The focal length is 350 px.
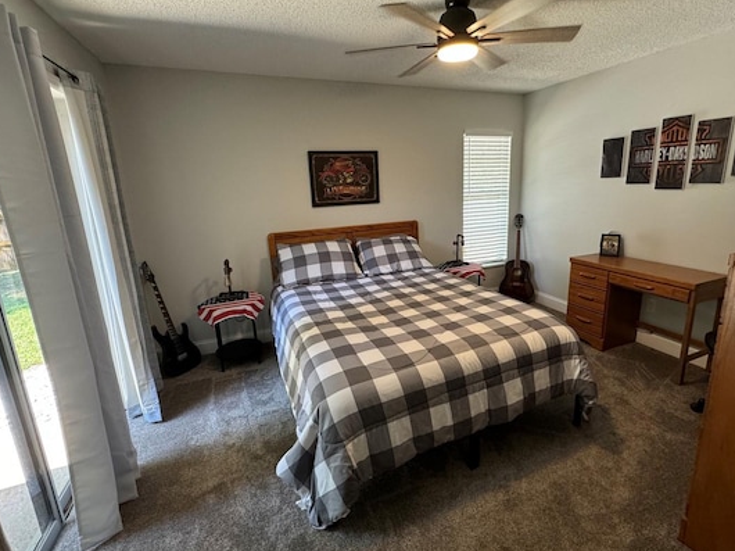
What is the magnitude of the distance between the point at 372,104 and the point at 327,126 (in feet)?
1.68

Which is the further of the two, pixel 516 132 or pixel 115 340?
pixel 516 132

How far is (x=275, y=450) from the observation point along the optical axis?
2.13 meters

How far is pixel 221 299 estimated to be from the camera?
120 inches

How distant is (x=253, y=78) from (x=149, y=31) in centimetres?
95

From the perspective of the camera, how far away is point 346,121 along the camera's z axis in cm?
332

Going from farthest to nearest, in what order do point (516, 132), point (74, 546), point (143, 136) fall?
point (516, 132) > point (143, 136) > point (74, 546)

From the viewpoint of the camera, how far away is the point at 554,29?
1.62 m

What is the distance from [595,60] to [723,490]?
3036 millimetres

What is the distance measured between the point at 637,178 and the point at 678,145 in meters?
0.38

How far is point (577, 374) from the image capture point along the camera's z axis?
1921 mm

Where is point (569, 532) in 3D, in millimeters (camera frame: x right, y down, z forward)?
(883, 1109, 1513)

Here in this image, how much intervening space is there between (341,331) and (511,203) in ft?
10.2

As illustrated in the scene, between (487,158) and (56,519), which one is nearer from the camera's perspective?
(56,519)

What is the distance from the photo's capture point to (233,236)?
326cm

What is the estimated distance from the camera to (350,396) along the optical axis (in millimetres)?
1546

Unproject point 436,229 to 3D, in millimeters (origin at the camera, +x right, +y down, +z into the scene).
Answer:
(804, -537, 3921)

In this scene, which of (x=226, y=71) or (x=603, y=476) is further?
(x=226, y=71)

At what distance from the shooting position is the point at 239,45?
2.35 metres

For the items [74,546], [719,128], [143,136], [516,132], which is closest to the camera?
[74,546]

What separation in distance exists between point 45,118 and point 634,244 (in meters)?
4.00

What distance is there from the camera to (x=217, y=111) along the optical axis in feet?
9.74

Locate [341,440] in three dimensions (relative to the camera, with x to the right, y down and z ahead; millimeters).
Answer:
(-100, 689, 1514)
